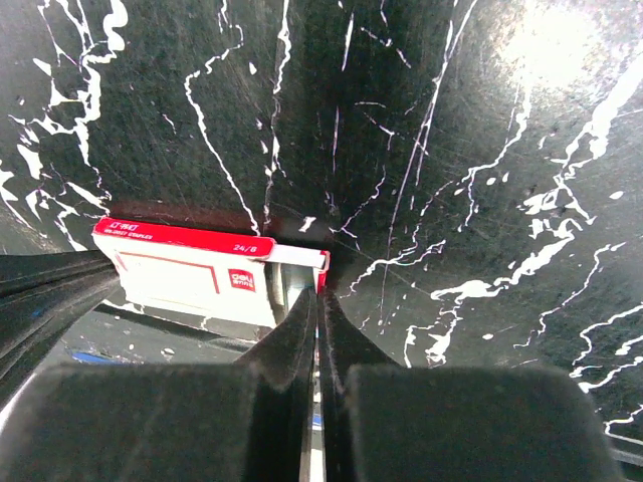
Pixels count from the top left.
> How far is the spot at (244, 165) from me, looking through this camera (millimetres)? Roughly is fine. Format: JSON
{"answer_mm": 120}
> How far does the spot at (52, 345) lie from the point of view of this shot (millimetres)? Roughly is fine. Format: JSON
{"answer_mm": 148}
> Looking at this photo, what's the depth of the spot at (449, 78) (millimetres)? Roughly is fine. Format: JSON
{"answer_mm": 90}
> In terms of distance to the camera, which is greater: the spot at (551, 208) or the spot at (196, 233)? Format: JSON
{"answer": "spot at (196, 233)"}
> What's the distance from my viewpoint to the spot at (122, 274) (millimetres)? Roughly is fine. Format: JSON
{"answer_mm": 151}
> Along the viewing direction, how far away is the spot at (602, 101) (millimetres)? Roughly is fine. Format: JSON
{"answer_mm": 87}
